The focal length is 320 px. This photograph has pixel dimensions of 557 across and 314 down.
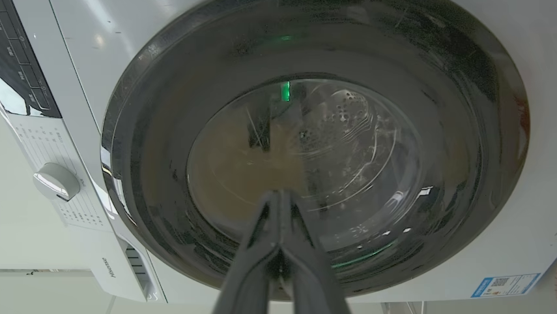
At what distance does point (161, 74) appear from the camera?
28.8 centimetres

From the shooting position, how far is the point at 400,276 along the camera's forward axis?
1.637ft

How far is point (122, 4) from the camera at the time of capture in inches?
12.27

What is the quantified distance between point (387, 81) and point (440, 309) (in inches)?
39.37

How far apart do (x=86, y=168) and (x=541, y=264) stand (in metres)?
0.77

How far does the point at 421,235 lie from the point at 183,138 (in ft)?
1.17

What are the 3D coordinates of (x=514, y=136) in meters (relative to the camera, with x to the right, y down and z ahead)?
(0.255, -0.023, 0.347)

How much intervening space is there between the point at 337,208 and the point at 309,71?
269 mm

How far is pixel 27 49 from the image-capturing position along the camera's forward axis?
13.71 inches

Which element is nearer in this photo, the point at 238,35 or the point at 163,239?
the point at 238,35

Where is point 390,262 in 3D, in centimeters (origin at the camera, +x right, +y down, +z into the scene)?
(17.6, 16.6, 49.5)

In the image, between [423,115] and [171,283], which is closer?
[423,115]

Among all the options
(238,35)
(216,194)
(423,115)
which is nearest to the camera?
(238,35)

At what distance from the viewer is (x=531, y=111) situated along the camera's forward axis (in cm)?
38.6

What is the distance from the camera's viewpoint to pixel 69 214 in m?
0.46

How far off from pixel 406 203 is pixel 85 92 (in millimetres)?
431

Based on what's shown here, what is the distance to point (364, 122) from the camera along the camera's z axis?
41.8 centimetres

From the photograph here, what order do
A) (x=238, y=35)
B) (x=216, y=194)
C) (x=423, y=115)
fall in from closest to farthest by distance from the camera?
(x=238, y=35) < (x=423, y=115) < (x=216, y=194)

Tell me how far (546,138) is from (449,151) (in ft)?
0.49

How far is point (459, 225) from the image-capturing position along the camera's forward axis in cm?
43.7

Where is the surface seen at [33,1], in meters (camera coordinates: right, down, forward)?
(-0.245, -0.155, 0.323)

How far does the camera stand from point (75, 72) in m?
0.36

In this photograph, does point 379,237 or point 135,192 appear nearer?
point 135,192
